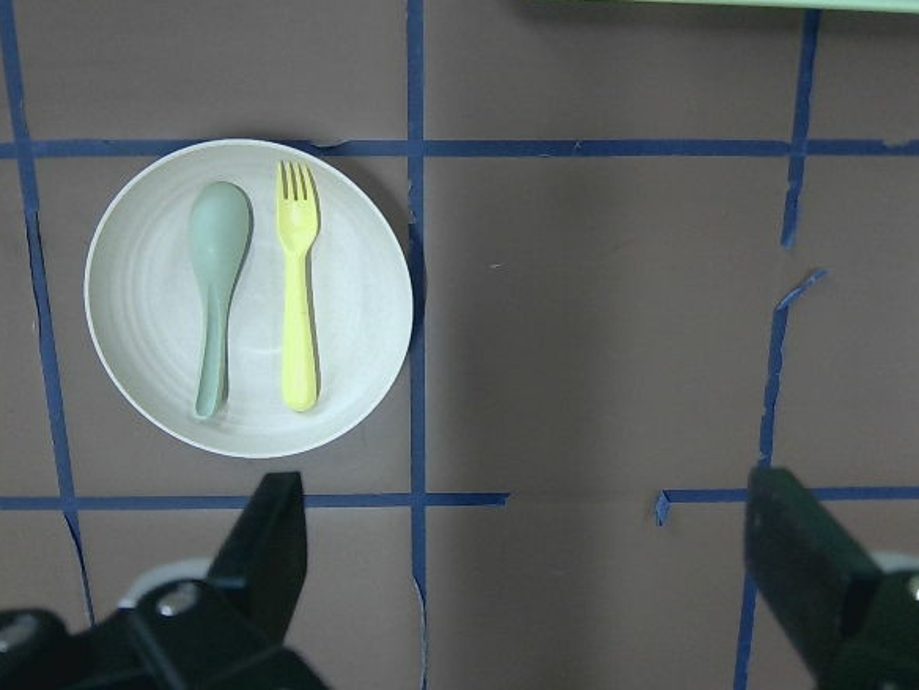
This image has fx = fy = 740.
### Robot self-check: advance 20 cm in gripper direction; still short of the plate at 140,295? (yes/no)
Yes.

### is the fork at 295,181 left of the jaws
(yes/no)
Yes.

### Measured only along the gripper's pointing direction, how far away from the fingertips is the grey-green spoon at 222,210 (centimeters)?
29.9 cm.

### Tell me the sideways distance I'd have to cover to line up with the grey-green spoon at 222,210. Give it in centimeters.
Left 16.9 cm.

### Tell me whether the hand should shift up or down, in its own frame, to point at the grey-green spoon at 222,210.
Up.

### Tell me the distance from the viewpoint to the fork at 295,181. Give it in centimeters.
44.6 cm.

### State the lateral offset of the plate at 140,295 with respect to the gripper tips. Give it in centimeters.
Left 22.7 cm.

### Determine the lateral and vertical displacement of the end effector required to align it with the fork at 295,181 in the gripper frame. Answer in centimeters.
Left 12.5 cm, then up 5.5 cm.

